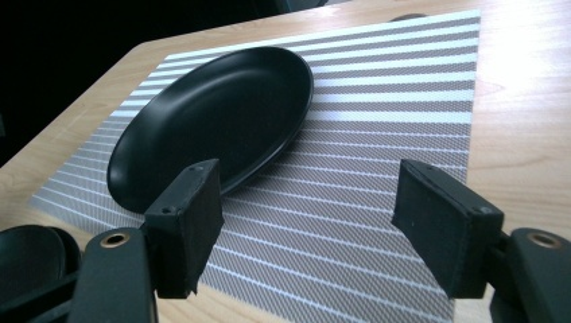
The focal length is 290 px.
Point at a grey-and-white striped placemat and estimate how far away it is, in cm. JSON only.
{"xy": [314, 259], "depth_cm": 17.5}
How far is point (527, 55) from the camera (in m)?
0.21
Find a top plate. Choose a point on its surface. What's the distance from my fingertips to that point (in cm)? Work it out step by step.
Where the fingertips would meet: at (307, 183), depth ≈ 11.2 cm
Top plate: at (226, 115), depth ≈ 29.7 cm
Ahead = object depth - fingertip depth = 29.7 - 11.2 = 18.5 cm
Right of the fingertips ≈ -6.7 cm
Down from the fingertips ≈ -5.6 cm
Straight-line distance = sqrt(ahead^2 + right^2 + down^2) = sqrt(18.5^2 + (-6.7)^2 + (-5.6)^2) = 20.5 cm
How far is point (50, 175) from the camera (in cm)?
38.3
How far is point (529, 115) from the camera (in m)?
0.18
